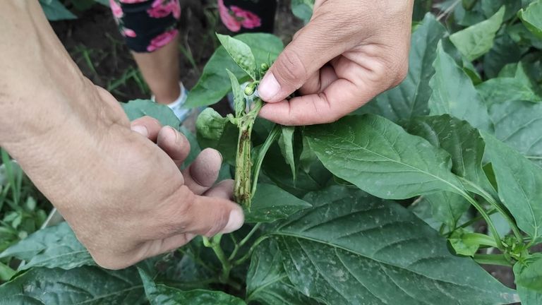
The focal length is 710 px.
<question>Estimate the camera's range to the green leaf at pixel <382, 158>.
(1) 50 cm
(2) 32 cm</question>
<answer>(1)</answer>
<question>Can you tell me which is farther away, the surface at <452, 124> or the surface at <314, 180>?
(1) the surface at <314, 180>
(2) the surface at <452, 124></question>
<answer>(1)</answer>
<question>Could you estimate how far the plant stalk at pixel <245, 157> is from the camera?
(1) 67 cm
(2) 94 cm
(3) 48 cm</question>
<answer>(3)</answer>
